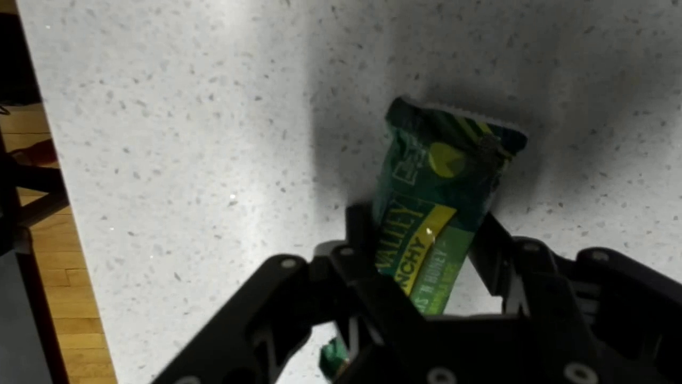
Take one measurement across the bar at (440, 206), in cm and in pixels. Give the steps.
Physical span ≈ 4.1 cm
Edges: (379, 176), (480, 226)
Span in pixels = sqrt((480 - 379)^2 + (226 - 176)^2) = 113 px
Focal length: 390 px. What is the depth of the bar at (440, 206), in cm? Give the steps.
Distance from the camera = focal length * physical span / span in pixels = 390 * 4.1 / 113 = 14.2 cm
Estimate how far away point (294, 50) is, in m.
0.146
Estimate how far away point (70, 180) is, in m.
0.163
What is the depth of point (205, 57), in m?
0.147
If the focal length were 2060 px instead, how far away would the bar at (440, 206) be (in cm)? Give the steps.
Distance from the camera = focal length * physical span / span in pixels = 2060 * 4.1 / 113 = 74.7 cm
